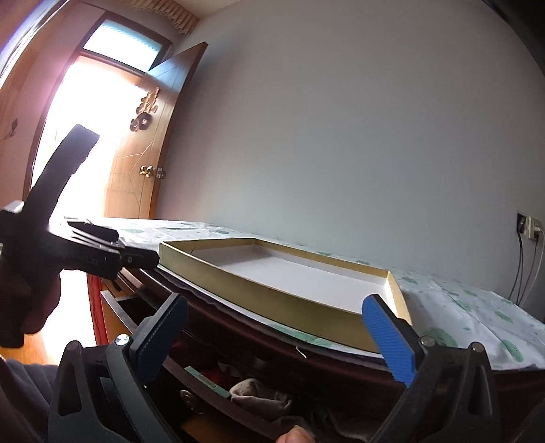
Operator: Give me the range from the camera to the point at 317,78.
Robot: about 66 centimeters
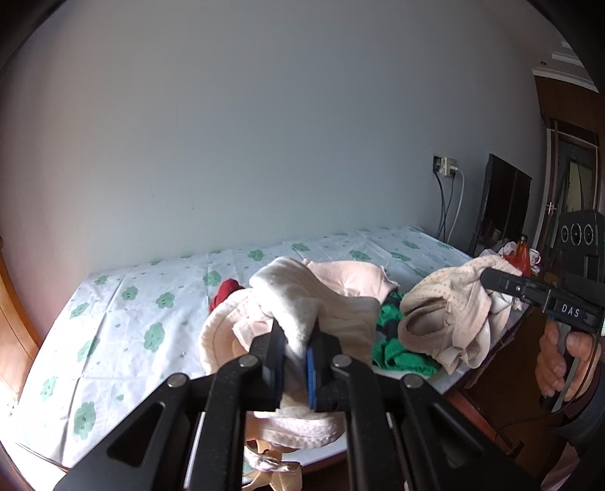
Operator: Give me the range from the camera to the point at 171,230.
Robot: about 57 centimeters
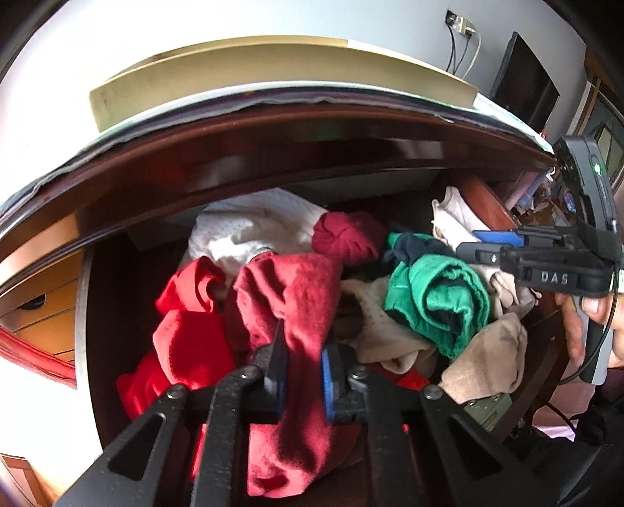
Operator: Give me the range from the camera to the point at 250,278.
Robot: about 11 centimeters
